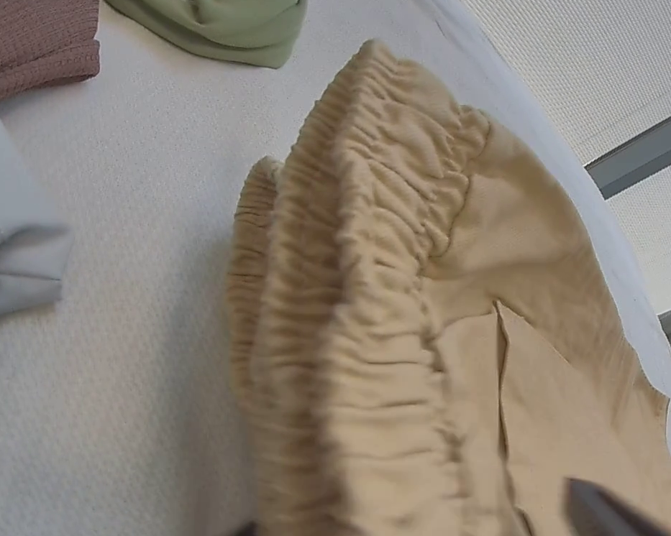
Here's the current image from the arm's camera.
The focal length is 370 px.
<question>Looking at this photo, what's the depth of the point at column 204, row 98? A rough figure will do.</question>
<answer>~128 mm</answer>
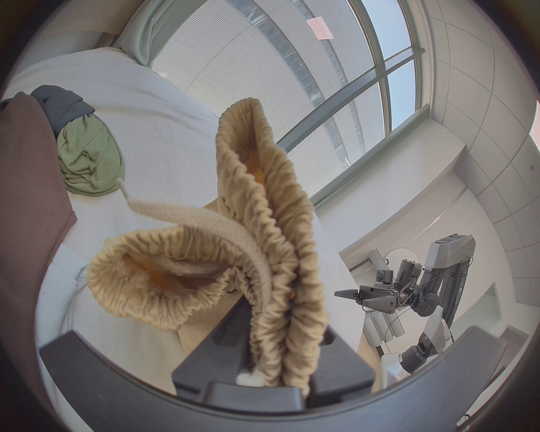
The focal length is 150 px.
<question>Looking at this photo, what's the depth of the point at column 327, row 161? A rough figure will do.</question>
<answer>~1773 mm</answer>
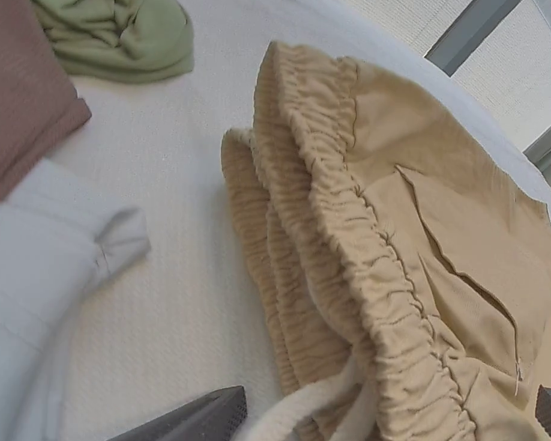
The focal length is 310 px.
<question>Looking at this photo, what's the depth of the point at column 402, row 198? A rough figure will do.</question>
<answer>~134 mm</answer>
